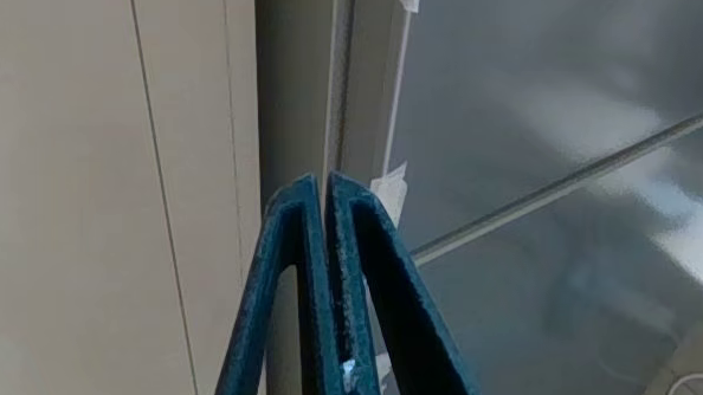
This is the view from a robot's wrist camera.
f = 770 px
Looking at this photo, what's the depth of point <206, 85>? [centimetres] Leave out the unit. 41.9
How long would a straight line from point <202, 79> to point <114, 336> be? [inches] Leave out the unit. 8.0
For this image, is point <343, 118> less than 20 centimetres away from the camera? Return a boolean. False
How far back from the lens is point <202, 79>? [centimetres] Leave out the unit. 41.6
